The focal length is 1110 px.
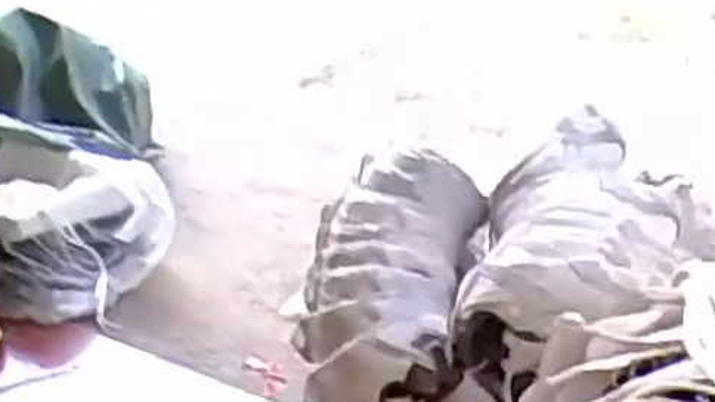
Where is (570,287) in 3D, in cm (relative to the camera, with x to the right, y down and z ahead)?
(20.6, 8.4, 107.4)

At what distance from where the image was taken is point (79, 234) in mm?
1757

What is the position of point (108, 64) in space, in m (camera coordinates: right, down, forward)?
(-0.499, -0.273, 2.222)

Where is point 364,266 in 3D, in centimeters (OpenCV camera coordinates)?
(0.7, 7.0, 117.1)

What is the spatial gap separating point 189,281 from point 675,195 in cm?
87.6

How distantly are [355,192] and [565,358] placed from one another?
438 millimetres

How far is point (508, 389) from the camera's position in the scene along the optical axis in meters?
1.121

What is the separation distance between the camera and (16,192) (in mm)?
1848

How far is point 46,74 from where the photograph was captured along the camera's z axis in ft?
7.003

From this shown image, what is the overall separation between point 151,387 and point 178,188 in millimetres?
762

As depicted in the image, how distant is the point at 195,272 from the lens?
1957mm

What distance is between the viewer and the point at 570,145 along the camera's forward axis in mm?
1328

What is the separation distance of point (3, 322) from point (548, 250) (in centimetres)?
95.7

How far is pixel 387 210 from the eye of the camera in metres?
1.250

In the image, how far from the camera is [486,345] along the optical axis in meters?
1.069

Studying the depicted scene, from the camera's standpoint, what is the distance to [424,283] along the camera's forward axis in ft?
3.876

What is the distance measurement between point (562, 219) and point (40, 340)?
0.900 meters
